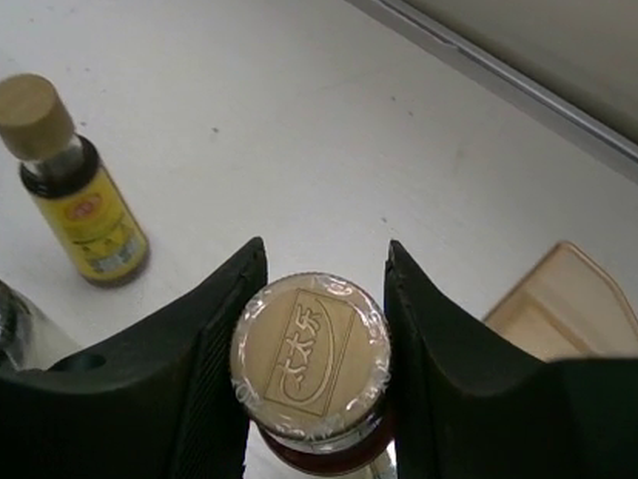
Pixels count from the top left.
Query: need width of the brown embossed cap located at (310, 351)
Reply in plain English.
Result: The real-world width of the brown embossed cap located at (310, 351) is close to 26 millimeters.
